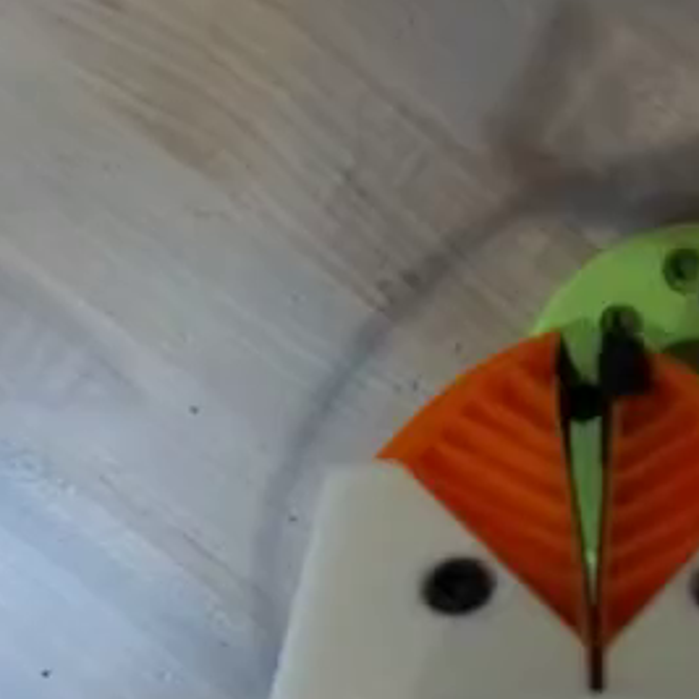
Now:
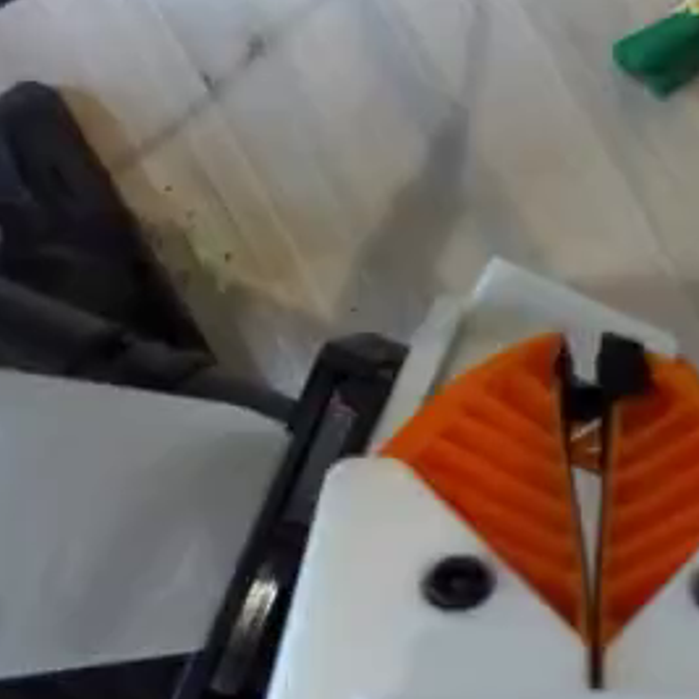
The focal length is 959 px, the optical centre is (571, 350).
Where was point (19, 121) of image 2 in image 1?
out of view
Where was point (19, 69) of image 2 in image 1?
out of view
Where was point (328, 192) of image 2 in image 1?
out of view
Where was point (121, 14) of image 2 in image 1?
out of view
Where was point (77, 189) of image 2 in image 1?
out of view
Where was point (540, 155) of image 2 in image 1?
out of view
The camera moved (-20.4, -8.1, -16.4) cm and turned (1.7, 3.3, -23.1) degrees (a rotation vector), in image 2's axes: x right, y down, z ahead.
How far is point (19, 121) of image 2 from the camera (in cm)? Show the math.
In image 1: out of view, so can't triangulate
Estimated depth ≈ 42.3 cm
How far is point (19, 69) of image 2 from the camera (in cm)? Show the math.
In image 1: out of view, so can't triangulate
Estimated depth ≈ 43.2 cm
